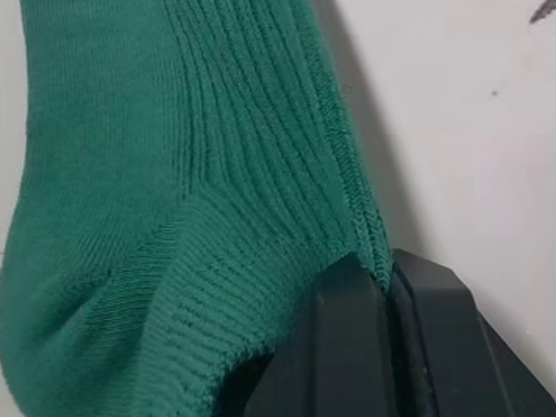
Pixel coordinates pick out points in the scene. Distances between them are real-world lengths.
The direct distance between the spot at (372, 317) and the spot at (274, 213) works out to 1.3in.
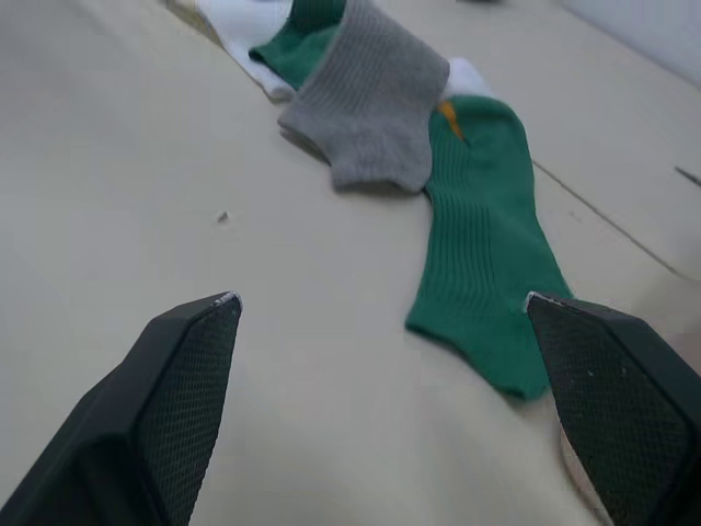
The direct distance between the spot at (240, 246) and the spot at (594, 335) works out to 6.1in.
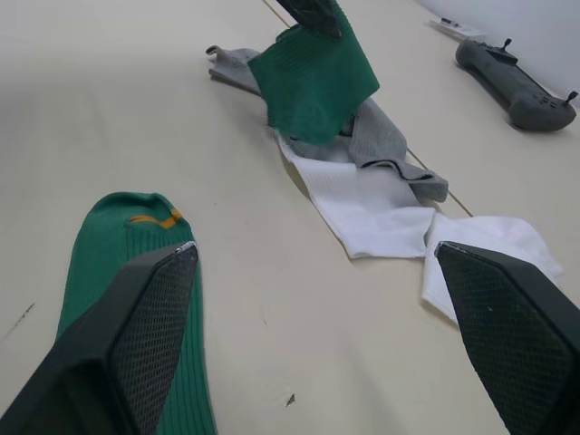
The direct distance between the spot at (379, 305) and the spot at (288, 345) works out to 2.8in.
